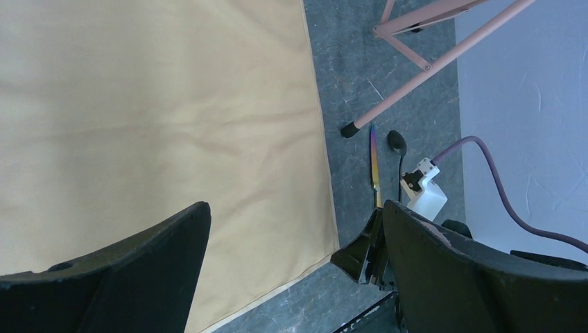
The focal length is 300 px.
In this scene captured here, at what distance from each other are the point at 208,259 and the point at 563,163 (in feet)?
2.604

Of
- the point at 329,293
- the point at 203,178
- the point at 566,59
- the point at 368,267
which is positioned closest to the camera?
the point at 203,178

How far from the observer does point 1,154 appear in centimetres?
23.4

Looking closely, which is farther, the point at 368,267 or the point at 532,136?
the point at 532,136

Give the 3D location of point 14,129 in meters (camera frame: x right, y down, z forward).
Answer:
(-0.228, -0.031, 0.239)

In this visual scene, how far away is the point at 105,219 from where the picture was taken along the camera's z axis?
278 millimetres

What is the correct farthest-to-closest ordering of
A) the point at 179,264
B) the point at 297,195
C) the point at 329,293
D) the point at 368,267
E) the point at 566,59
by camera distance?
the point at 566,59 > the point at 329,293 > the point at 297,195 > the point at 368,267 > the point at 179,264

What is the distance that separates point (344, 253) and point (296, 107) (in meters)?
0.217

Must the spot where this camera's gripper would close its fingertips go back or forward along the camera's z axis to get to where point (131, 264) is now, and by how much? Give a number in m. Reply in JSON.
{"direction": "back", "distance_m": 0.072}

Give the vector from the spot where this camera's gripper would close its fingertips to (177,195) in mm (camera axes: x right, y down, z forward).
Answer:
(-128, 12, 172)

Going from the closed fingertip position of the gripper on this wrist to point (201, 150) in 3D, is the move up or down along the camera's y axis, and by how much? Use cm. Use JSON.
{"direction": "up", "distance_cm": 3.7}

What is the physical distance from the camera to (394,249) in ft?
0.419

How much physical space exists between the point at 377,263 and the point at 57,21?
410 mm

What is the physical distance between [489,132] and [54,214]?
2.929 ft

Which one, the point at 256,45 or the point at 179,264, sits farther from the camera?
the point at 256,45

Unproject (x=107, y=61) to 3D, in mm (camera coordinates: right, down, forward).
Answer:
(-180, -100, 279)

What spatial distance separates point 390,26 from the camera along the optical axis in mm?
483

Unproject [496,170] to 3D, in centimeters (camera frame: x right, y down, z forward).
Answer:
(51.8, 0.7, 77.7)

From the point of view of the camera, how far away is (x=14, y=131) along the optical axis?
0.238 meters

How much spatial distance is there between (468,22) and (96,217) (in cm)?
91.9

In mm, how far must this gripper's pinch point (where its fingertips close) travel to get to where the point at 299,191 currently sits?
284

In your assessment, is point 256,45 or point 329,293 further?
point 329,293

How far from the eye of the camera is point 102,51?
0.277 meters

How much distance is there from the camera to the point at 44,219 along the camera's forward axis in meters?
0.250

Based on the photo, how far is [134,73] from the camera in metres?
0.294

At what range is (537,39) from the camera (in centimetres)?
68.7

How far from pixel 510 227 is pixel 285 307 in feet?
2.198
